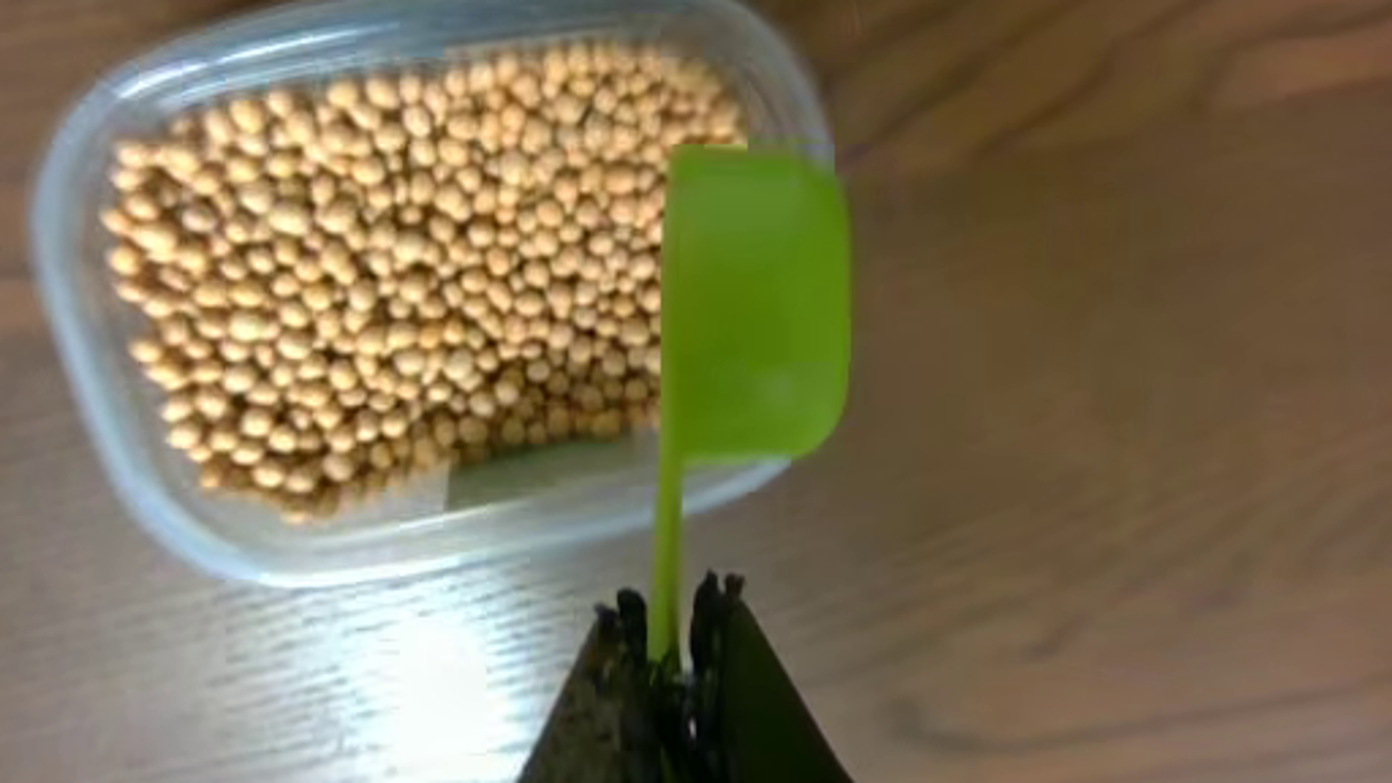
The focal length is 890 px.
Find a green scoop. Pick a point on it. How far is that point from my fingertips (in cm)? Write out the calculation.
Where the fingertips would meet: pixel (650, 691), depth ≈ 9.5 cm
Green scoop: pixel (749, 305), depth ≈ 10.7 cm
Ahead = object depth - fingertip depth = 10.7 - 9.5 = 1.2 cm
Right of the fingertips ≈ 1.2 cm
Down from the fingertips ≈ -4.2 cm
Total distance = sqrt(ahead^2 + right^2 + down^2) = sqrt(1.2^2 + 1.2^2 + (-4.2)^2) = 4.5 cm
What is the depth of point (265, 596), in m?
0.265
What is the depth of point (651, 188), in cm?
20.9
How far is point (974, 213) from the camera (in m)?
0.271
